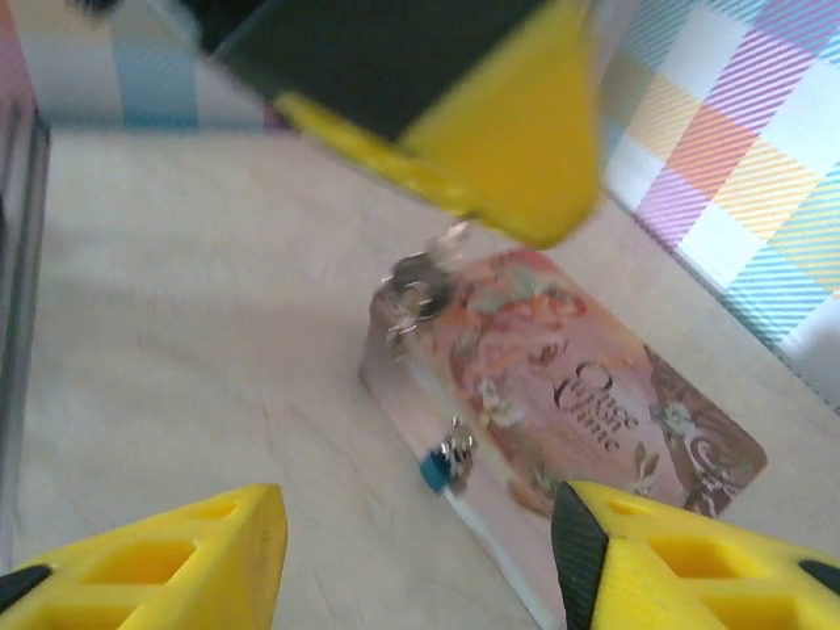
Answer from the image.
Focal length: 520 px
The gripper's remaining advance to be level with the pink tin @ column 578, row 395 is twenty-two centimetres.
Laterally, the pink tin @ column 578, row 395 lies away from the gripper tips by eleven centimetres to the right.
